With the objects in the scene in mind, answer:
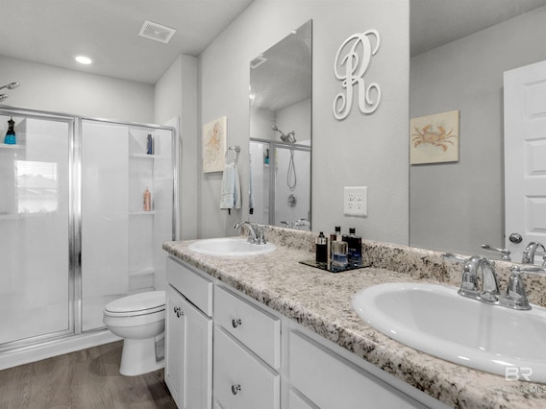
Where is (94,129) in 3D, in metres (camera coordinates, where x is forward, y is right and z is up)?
(2.54, -1.51, 0.64)

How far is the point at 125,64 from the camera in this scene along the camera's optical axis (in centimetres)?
301

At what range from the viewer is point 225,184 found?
88.0 inches

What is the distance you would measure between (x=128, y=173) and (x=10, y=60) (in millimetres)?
1587

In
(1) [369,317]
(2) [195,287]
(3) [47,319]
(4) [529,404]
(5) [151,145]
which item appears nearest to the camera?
(4) [529,404]

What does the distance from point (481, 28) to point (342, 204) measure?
78 centimetres

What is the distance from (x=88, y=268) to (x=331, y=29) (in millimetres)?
2498

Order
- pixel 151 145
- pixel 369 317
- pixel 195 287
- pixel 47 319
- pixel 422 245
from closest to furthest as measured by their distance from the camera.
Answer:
1. pixel 369 317
2. pixel 422 245
3. pixel 195 287
4. pixel 47 319
5. pixel 151 145

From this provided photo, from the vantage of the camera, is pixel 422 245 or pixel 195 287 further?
pixel 195 287

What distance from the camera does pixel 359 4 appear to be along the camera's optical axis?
1.34m

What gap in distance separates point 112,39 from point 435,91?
8.45 ft

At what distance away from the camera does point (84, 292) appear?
2496 mm

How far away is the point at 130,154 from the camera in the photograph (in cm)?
276

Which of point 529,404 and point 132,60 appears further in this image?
point 132,60

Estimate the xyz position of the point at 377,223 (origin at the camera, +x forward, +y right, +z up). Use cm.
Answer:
(129, 43, -8)

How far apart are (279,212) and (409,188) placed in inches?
32.6

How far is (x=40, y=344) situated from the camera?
7.44ft

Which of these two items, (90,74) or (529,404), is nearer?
(529,404)

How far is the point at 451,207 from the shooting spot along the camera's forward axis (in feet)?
3.40

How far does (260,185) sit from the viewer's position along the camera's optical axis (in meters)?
2.02

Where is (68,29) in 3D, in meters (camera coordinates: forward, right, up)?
(2.35, -1.60, 1.38)

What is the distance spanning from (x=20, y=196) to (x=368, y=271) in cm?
255

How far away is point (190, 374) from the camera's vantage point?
1.41 meters
